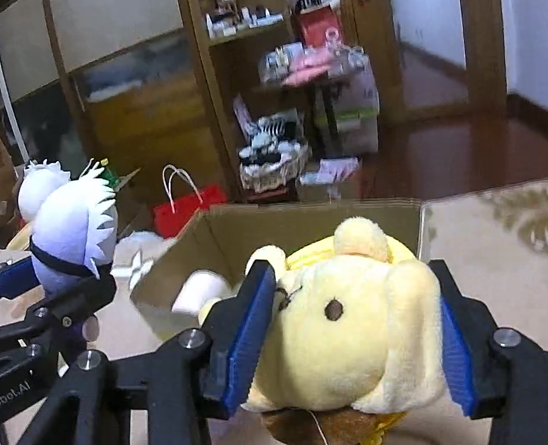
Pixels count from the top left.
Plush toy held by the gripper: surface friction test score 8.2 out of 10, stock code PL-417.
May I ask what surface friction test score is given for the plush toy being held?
8.2 out of 10

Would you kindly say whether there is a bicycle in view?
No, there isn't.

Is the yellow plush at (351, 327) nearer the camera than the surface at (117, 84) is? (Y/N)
Y

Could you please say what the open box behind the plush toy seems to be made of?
It seems to be made of cardboard.

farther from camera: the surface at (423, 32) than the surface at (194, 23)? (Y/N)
Y

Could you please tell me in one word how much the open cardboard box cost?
Unknown

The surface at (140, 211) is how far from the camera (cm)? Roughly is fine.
roughly 143 cm

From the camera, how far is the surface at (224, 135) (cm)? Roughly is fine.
roughly 144 cm

